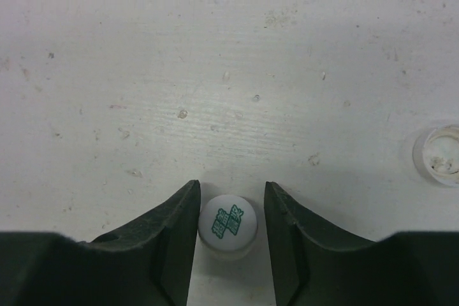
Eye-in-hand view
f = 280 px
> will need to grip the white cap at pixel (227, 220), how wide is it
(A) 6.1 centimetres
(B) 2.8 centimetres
(B) 2.8 centimetres
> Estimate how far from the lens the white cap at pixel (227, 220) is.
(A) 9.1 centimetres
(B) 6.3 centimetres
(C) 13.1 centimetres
(C) 13.1 centimetres
